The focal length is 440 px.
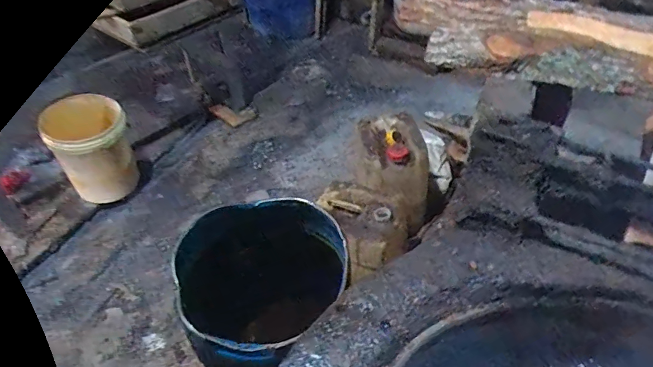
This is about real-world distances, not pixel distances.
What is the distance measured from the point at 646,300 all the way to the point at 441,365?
1.263ft

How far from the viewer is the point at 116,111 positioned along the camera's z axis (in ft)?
5.40

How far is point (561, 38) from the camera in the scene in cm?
92.7

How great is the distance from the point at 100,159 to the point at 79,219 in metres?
0.30

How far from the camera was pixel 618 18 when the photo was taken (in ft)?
3.35

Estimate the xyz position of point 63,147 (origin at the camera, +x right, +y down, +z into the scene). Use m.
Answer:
(-0.923, -0.125, 1.541)

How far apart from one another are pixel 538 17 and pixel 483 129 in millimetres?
449

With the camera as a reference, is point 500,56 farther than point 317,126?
No

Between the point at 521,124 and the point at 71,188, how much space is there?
1644 millimetres

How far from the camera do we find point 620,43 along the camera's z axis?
994 mm

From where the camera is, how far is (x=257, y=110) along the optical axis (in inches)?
80.44

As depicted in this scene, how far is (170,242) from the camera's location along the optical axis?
1.63 m

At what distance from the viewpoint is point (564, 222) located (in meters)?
0.80

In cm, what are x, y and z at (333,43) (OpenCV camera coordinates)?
(4.2, -83.6, 262.3)

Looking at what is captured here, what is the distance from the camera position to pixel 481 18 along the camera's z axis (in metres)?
1.12

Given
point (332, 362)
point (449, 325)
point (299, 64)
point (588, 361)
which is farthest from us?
point (299, 64)

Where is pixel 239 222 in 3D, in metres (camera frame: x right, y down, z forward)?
(-0.201, 0.090, 1.015)

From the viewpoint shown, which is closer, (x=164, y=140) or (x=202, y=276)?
(x=202, y=276)

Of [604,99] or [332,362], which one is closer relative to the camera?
[332,362]

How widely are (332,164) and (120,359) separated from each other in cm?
110.2

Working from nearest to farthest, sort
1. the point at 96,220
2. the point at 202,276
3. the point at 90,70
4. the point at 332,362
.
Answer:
the point at 332,362
the point at 202,276
the point at 96,220
the point at 90,70

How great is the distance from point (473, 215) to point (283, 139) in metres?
1.36

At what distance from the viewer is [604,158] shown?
796 mm
